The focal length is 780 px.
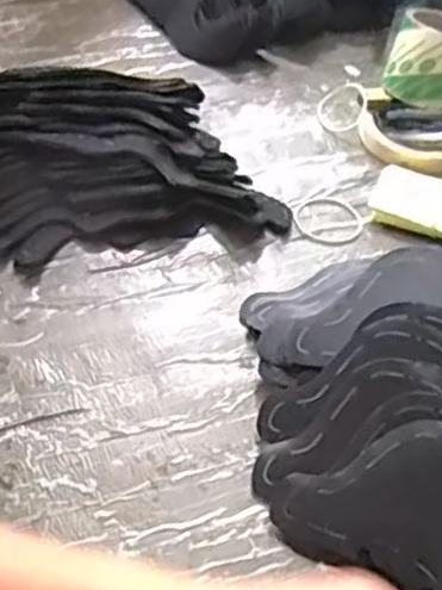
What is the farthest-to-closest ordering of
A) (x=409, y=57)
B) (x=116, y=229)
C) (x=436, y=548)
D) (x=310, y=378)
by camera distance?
1. (x=409, y=57)
2. (x=116, y=229)
3. (x=310, y=378)
4. (x=436, y=548)

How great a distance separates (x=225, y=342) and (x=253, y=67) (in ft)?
1.031

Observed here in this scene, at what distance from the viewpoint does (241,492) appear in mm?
444

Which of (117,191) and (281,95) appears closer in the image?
(117,191)

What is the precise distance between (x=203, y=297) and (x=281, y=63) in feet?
0.947

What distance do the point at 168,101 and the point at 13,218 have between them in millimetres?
157

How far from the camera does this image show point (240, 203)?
0.568 metres

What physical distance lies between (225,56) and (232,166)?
16.3cm

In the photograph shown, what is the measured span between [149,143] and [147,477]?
0.857 ft

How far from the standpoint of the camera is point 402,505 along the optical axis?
42.2 centimetres

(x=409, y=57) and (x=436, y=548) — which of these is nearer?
(x=436, y=548)

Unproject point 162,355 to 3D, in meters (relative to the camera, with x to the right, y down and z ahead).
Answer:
(-0.038, 0.038, 0.502)

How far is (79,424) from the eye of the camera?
1.522 ft

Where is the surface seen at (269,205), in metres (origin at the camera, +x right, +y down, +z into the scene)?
(0.035, -0.067, 0.578)

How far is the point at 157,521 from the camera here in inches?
16.97

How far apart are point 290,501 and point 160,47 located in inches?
18.28

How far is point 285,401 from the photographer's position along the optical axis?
1.521 ft

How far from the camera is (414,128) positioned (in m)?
0.636

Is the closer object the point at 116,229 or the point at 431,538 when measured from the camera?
the point at 431,538

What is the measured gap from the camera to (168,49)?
0.724 meters

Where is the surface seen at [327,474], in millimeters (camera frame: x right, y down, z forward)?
(56, 96, 434)

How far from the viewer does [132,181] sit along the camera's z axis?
0.569 meters

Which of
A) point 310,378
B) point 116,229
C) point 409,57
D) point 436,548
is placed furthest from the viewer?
point 409,57
